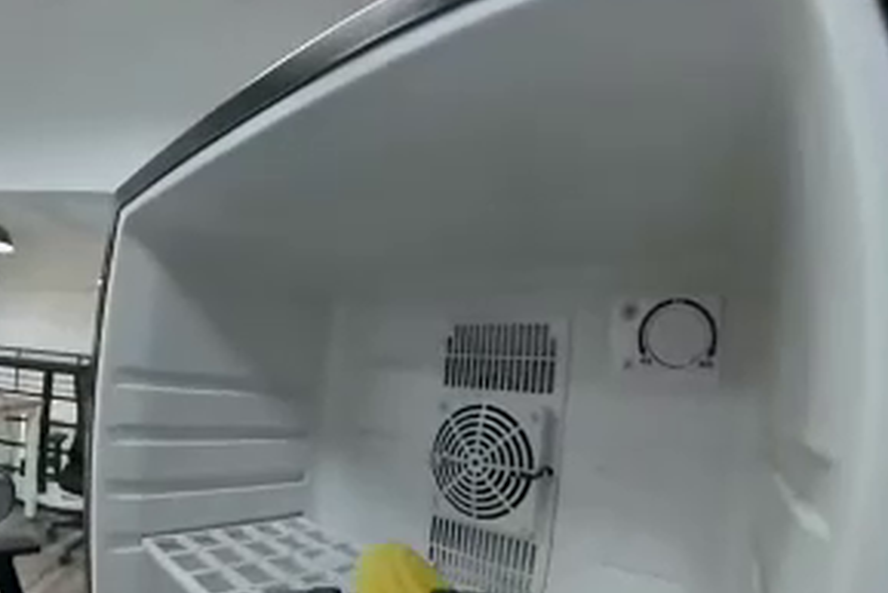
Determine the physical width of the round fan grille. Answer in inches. About 3.1 inches, judging by the image.
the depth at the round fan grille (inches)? 12.0 inches.
